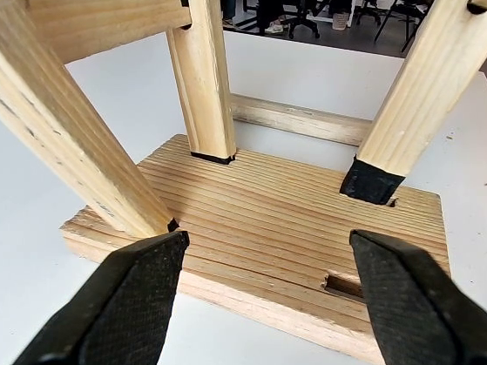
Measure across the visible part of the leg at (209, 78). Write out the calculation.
Real span ≈ 3.9 cm
Edge pixels: (177, 82), (228, 76)
Span in the image = √((228 - 177)² + (82 - 76)²) = 51 px
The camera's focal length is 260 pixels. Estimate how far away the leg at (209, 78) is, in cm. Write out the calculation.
Depth = focal length × real span / span in the image = 260 × 3.9 / 51 = 19.9 cm
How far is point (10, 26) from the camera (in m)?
0.08
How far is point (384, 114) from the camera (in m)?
0.17
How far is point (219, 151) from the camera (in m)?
0.23
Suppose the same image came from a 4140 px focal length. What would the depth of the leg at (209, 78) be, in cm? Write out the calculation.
Depth = focal length × real span / span in the image = 4140 × 3.9 / 51 = 316.6 cm
